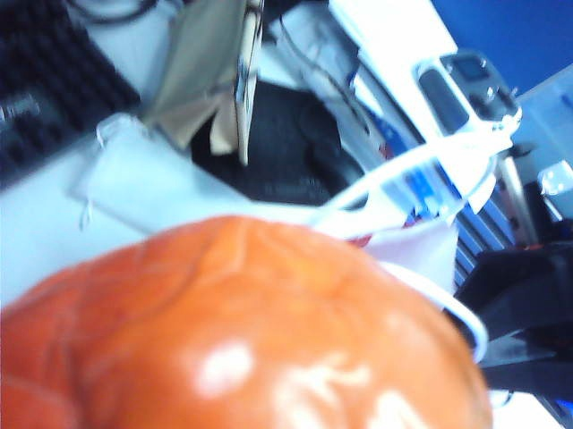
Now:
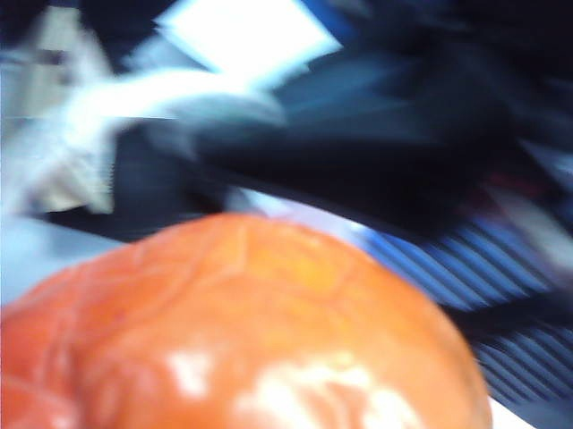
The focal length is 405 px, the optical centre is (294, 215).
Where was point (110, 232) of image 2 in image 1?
[246, 180]
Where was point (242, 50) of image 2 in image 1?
[385, 32]
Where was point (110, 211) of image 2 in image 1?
[247, 161]
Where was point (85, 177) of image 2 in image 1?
[248, 124]
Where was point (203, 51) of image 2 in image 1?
[356, 26]
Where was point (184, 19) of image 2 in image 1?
out of view
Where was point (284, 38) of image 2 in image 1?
[418, 28]
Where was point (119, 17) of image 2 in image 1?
out of view
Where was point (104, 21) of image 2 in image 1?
out of view
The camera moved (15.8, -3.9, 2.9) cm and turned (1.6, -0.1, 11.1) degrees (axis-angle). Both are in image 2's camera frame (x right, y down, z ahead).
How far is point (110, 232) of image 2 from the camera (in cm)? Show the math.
Match in image 1: (246, 180)
Lens distortion: small
Corrected for the turn = (246, 180) rotated by (-1.6, 0.1, -11.1) degrees = (242, 201)
Disparity in x = 242 - 110 = 132 px
Pixels from centre = 242 - 294 = -52 px
Depth = (focal length * move right - pixels from centre * move ahead) / disparity = (405 * 15.8 - (-52) * 2.9) / 132 = (6399 - (-150.8)) / 132 = 6549.8 / 132 = 49.6 cm
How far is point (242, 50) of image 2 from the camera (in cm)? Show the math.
Match in image 1: (385, 32)
Lens distortion: small
Corrected for the turn = (385, 32) rotated by (-1.6, 0.1, -11.1) degrees = (349, 31)
Disparity in x = 349 - 242 = 107 px
Pixels from centre = 349 - 294 = 55 px
Depth = (focal length * move right - pixels from centre * move ahead) / disparity = (405 * 15.8 - 55 * 2.9) / 107 = (6399 - 159.5) / 107 = 6239.5 / 107 = 58.3 cm
